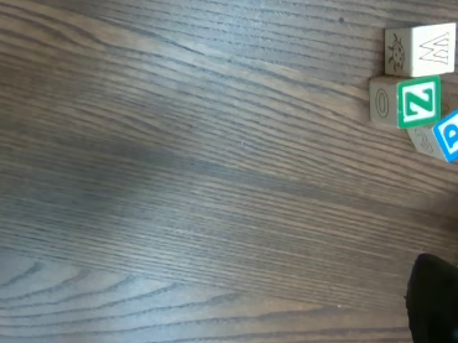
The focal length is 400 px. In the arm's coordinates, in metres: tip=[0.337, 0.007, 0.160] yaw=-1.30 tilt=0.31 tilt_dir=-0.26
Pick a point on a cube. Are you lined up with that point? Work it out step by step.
Cube: pixel (420, 46)
Going straight down, the gripper lands at: (148, 136)
Offset right in the picture ≈ 0.163 m
Offset up in the picture ≈ 0.059 m
Picture right, in the arm's axes = (cos(yaw), sin(yaw)) = (cos(-1.30), sin(-1.30)) = (0.267, -0.964)
Picture up, in the arm's axes = (-sin(yaw), cos(yaw)) = (0.964, 0.267)
Move = offset right * picture right + offset up * picture up = 0.163 * (0.267, -0.964) + 0.059 * (0.964, 0.267) = (0.100, -0.141) m
New position = tip + move = (0.337, 0.007) + (0.100, -0.141) = (0.437, -0.134) m
Length of the move = sqrt(0.100^2 + (-0.141)^2) = 0.173 m
Lined up (within 0.02 m)? 0.173 >= 0.02, so no
